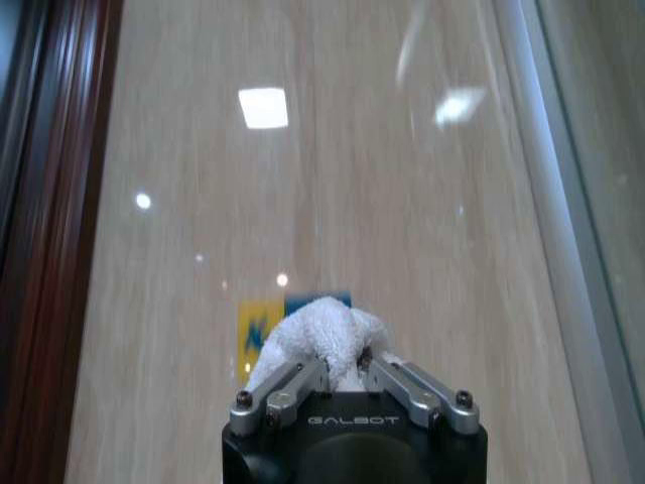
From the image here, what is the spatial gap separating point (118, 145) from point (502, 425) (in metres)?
0.462

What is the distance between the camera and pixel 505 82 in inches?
15.61

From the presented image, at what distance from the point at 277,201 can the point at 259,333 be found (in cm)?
11.0

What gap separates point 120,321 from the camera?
13.19 inches

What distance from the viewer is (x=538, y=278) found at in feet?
1.173

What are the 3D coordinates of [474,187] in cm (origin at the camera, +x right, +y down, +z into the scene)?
(17.1, -5.3, 37.9)

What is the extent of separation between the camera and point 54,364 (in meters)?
0.282

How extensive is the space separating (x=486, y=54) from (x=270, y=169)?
0.930ft

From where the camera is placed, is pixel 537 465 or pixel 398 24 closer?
pixel 537 465

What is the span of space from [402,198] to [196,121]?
247 millimetres

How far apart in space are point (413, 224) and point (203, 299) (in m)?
0.239

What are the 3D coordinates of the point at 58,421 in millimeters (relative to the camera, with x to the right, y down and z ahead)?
(-237, 115, 288)

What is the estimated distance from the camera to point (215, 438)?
1.040ft

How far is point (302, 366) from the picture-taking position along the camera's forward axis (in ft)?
0.556

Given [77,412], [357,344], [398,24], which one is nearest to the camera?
[357,344]

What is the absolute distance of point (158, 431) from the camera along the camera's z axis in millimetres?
316

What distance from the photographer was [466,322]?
1.139ft

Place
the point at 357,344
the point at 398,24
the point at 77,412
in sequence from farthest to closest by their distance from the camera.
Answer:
the point at 398,24
the point at 77,412
the point at 357,344

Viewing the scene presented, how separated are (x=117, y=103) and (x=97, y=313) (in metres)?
0.180

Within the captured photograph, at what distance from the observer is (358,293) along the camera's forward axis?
35.2 cm

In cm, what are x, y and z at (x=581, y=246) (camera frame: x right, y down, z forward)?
(26.4, -0.1, 33.9)

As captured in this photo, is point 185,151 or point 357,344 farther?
point 185,151
